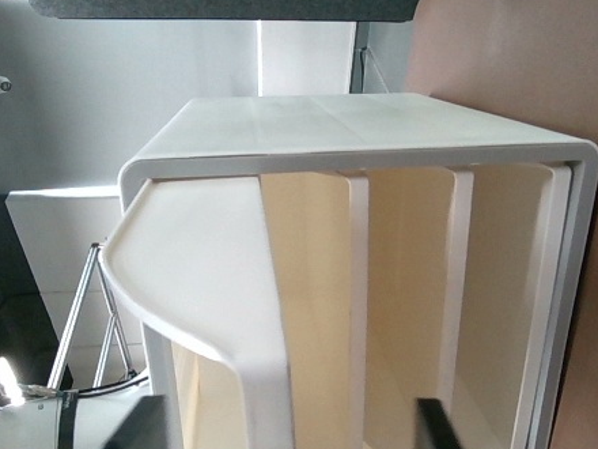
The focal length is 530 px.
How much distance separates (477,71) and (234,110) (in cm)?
24.1

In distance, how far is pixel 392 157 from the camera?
308mm

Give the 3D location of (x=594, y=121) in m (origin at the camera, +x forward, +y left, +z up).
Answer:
(0.336, -0.194, 0.067)

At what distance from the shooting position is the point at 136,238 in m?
0.23

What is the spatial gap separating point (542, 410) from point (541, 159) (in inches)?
7.65

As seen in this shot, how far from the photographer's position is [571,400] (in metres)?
0.37

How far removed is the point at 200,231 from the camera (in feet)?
0.78

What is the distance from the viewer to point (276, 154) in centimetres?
30.0

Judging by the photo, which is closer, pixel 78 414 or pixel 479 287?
pixel 479 287

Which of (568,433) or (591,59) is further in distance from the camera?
(568,433)

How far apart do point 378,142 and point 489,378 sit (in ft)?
0.79

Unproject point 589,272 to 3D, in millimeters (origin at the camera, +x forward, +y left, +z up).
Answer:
(345, -196, -33)

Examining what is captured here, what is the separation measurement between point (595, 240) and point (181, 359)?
0.953 feet

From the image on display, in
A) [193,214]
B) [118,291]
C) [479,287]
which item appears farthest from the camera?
[479,287]

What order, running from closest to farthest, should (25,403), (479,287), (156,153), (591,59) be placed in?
(156,153) → (591,59) → (479,287) → (25,403)

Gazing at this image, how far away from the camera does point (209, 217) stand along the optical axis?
25.4 centimetres

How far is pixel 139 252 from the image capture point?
8.64 inches

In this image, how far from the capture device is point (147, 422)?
0.458ft

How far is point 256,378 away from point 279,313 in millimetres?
26

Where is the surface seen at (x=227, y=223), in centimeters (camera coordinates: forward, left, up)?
(24.6, 3.3, 0.0)

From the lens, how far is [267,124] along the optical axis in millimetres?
410

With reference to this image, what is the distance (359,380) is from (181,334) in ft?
0.76

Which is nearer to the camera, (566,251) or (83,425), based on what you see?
(566,251)
